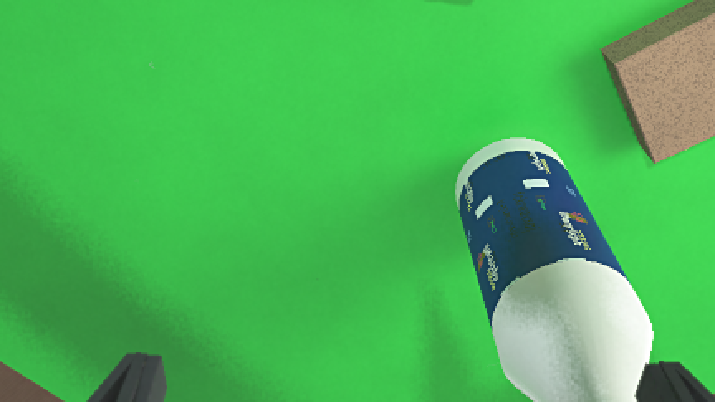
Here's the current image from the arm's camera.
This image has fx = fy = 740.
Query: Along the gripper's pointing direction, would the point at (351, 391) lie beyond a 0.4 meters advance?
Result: No
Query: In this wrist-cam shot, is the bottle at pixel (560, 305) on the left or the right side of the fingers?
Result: Right
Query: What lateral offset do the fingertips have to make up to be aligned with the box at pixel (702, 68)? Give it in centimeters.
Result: Right 16.7 centimeters
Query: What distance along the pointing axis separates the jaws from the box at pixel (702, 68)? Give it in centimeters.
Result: 26.4 centimeters
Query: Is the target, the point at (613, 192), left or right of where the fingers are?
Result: Right
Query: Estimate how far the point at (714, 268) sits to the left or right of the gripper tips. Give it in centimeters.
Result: Right 22.2 centimeters
